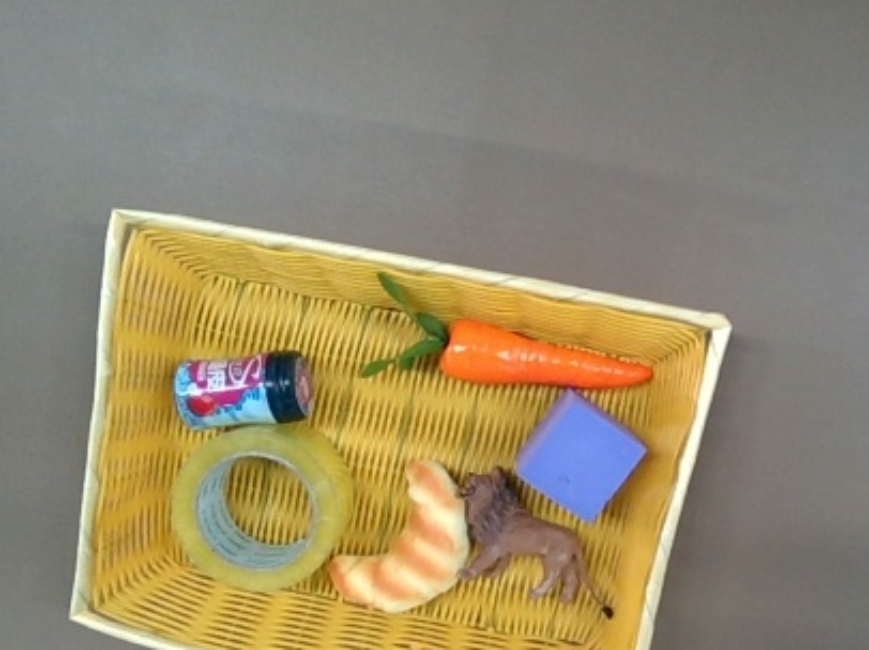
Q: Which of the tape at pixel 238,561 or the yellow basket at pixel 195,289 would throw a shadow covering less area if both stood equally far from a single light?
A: the tape
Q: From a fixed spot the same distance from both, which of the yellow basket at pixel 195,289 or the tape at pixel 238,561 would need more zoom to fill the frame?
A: the tape
